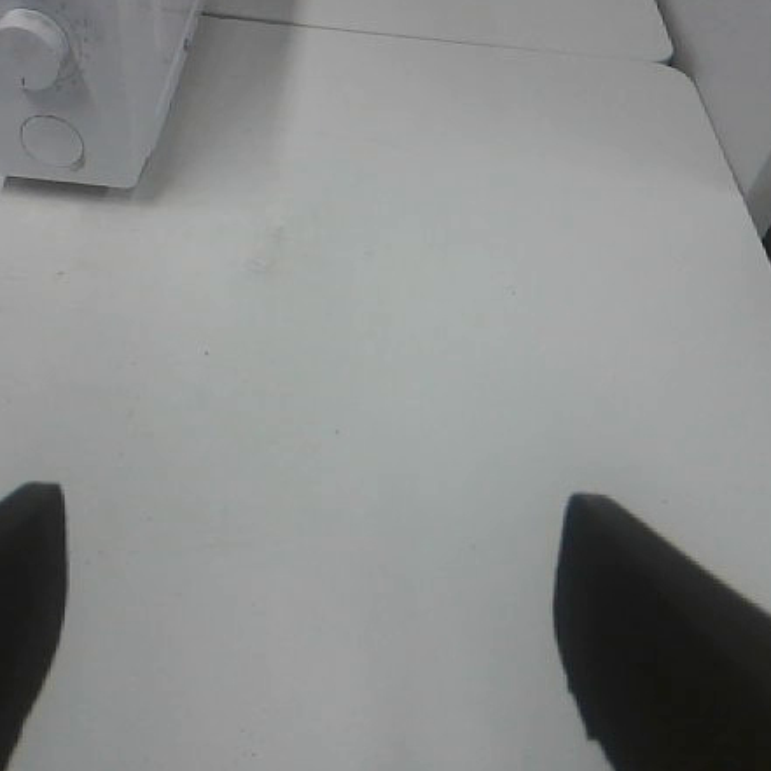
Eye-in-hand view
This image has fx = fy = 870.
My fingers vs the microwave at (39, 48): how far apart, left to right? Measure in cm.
left 13.4

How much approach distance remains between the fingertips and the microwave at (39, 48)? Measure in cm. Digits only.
36.1

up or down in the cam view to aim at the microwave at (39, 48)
up

